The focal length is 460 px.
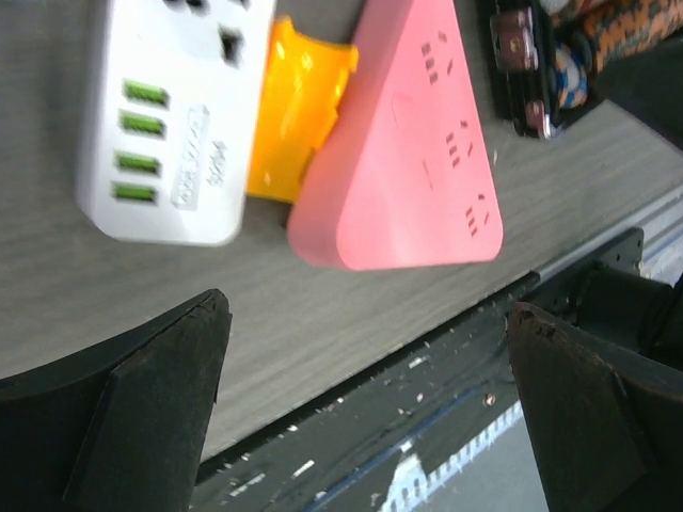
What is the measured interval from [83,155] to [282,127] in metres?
0.069

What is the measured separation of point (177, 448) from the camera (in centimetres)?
11.5

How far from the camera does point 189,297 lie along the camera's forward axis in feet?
0.666

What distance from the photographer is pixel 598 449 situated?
0.088 meters

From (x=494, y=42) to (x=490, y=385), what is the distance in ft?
0.797

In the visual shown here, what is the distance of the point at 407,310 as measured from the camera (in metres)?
0.281

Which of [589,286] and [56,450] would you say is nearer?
[56,450]

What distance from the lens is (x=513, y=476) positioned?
1.349 ft

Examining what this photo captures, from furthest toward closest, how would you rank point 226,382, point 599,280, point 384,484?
1. point 599,280
2. point 384,484
3. point 226,382

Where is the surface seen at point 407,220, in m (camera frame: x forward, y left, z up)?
(0.202, -0.029, 0.016)

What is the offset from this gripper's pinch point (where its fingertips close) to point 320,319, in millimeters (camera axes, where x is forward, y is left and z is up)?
(96, 20, -15)

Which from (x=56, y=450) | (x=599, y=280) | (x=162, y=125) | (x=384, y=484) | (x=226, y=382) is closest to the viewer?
(x=56, y=450)

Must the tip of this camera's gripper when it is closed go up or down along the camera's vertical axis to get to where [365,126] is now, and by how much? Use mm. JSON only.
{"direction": "up", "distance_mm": 70}

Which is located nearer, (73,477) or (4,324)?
(73,477)

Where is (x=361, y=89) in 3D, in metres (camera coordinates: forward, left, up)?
(0.189, -0.008, 0.068)

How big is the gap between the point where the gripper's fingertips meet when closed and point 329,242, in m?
0.041

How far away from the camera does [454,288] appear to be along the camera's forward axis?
0.300 m

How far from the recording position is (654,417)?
0.070 m

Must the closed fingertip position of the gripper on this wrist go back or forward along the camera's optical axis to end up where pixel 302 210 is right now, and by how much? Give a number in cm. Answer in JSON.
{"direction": "forward", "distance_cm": 4.0}

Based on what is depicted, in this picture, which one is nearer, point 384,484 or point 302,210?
point 302,210

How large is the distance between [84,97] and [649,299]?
14.69 inches

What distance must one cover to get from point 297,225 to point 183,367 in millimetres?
86

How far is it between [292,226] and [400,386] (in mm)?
151

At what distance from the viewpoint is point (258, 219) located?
0.212 m

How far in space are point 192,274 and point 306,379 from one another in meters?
0.088

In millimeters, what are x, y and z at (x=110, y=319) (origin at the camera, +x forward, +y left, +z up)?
(188, 90, -25)

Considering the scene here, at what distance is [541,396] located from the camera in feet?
0.384
